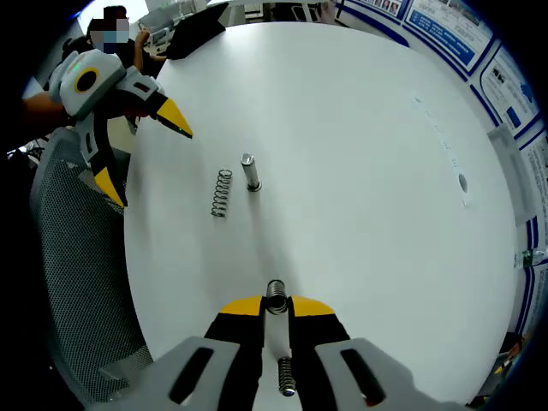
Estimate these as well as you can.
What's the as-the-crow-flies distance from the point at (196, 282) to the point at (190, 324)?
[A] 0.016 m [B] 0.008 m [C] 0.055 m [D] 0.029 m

C

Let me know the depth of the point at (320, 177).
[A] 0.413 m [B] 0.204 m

B

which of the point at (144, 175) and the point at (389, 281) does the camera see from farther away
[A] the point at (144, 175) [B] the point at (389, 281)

A

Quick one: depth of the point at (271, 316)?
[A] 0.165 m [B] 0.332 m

A

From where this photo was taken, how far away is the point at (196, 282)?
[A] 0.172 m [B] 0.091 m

A

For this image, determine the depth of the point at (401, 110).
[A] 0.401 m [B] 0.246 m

B

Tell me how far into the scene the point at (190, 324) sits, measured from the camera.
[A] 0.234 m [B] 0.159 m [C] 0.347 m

B

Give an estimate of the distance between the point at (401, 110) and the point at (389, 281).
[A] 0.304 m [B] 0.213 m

A

